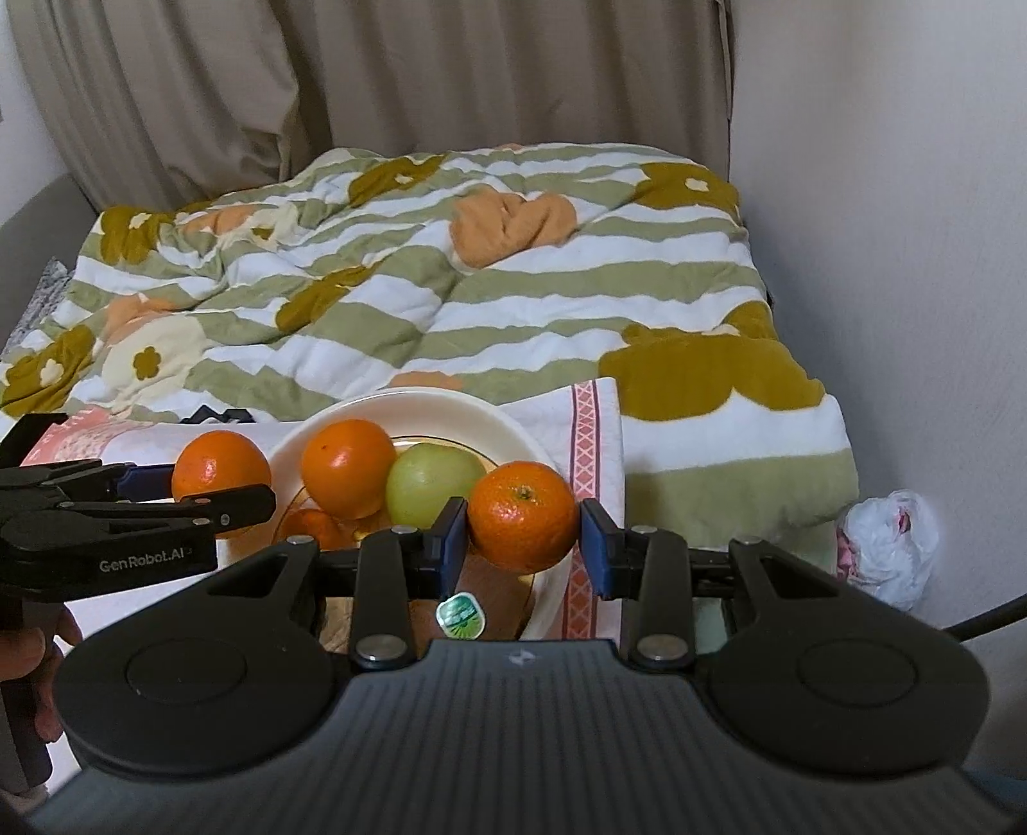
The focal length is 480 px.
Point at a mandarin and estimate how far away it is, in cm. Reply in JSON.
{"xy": [524, 518], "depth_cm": 12.8}
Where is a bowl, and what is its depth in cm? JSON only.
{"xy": [450, 412], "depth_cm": 29.0}
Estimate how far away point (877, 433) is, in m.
0.569
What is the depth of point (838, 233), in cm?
61.5
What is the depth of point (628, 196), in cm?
82.6
